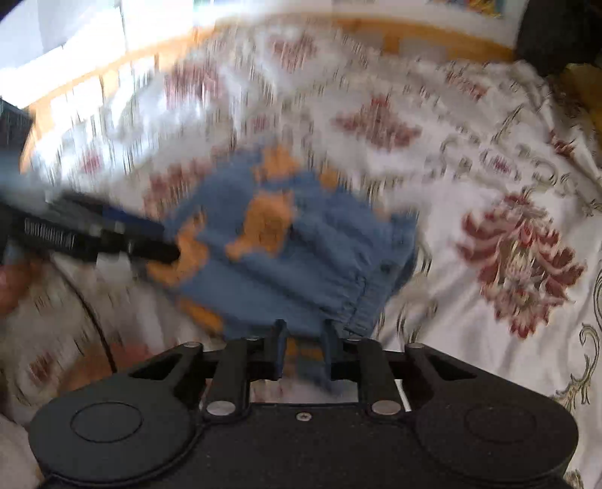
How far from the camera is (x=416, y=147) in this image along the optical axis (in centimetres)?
36.6

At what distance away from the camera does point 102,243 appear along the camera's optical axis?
125mm

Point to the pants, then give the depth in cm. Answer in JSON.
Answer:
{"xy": [301, 256], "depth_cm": 21.5}

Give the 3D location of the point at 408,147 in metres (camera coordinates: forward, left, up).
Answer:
(0.366, -0.149, 0.162)

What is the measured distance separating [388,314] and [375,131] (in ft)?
1.017

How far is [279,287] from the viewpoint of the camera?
0.201 m

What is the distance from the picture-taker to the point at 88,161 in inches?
12.46

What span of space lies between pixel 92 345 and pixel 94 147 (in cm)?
32.3

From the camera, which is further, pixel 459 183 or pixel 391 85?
pixel 391 85

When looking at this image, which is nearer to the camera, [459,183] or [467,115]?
[459,183]

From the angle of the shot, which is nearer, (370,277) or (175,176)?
(370,277)

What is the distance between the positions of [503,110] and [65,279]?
0.701 m

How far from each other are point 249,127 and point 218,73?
0.645ft

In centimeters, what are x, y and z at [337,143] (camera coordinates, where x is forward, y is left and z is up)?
(37.3, -4.5, 16.3)

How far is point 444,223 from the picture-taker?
252mm

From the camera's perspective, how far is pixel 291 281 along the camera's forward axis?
20.0 cm

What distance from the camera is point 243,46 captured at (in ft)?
1.671

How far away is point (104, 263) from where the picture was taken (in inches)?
9.32
